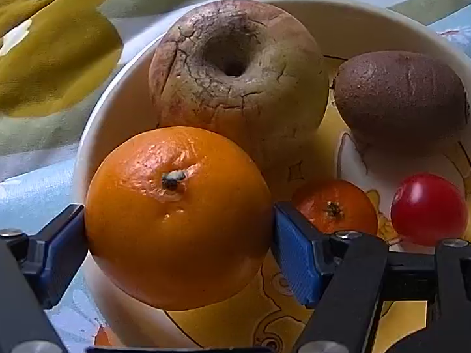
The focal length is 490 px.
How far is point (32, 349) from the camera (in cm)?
6.2
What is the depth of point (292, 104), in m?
0.18
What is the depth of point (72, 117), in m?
0.46
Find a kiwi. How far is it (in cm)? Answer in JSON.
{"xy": [399, 100], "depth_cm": 19.5}
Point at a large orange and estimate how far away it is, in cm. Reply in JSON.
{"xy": [178, 206], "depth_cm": 12.6}
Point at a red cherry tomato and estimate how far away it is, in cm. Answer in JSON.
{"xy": [428, 209], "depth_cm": 17.3}
